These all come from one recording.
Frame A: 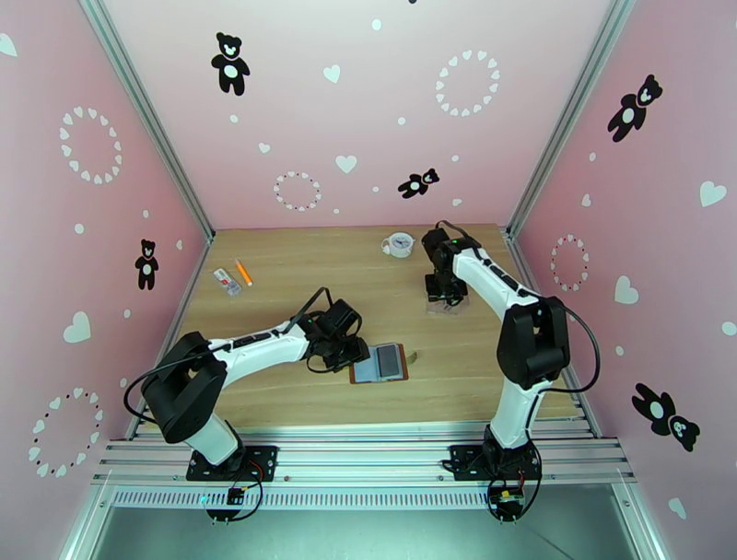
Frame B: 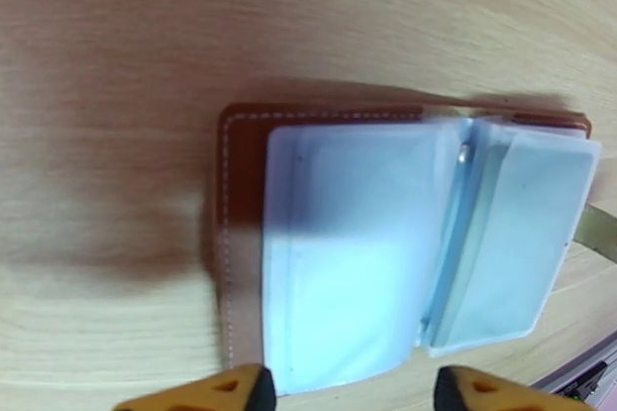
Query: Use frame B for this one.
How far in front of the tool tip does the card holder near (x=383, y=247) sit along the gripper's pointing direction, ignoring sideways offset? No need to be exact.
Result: about 4cm
